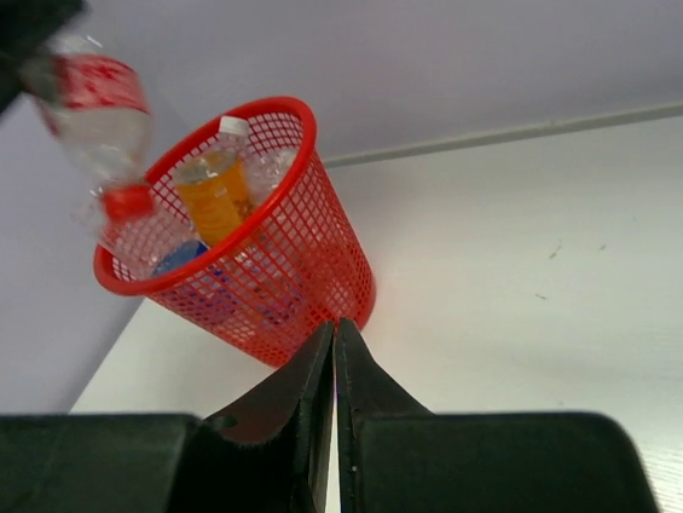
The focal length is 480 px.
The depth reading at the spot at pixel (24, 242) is 68.7 cm.
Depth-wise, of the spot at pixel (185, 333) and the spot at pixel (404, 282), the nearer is the spot at pixel (404, 282).
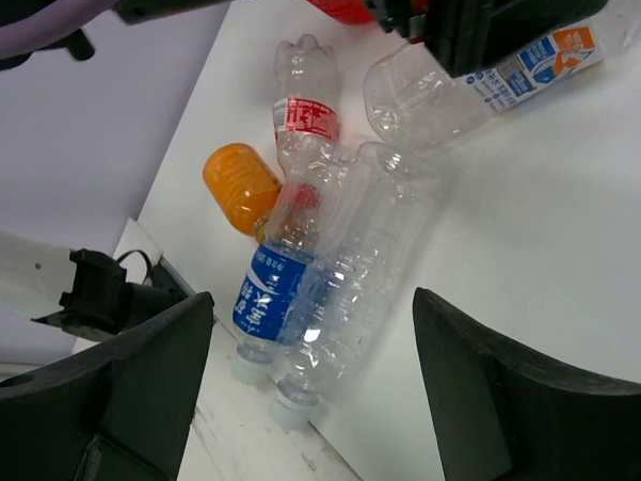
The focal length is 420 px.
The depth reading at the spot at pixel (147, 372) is 9.6 cm.
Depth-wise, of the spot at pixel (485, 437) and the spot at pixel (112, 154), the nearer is the spot at pixel (485, 437).
